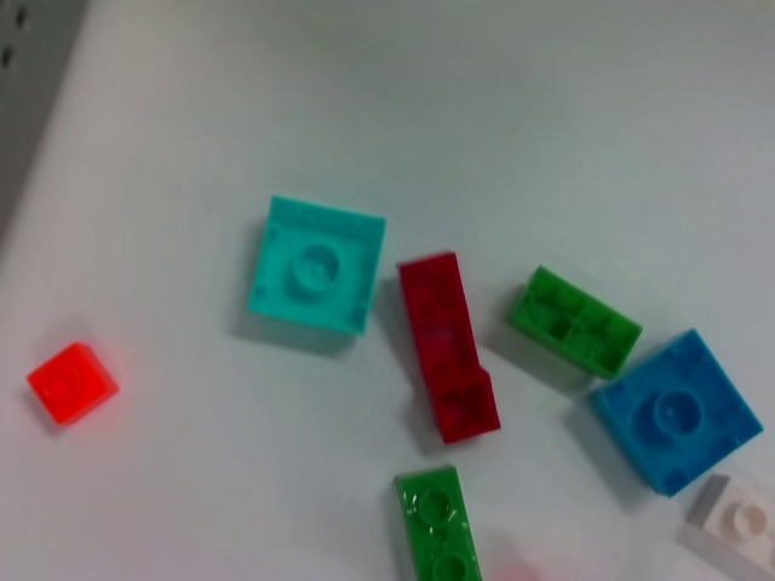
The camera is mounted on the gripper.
Q: If this photo were rotated 180 degrees, which side of the teal block at (x=319, y=260) would the green block at (x=566, y=320) be on: left or right?
A: left
Q: Is the pixel column number of the green block at (x=566, y=320) higher than that of the image's centre column?
A: yes
Q: If the teal block at (x=319, y=260) were turned to face toward the red block at (x=458, y=384), which way would it face in the image, right or left?
A: right
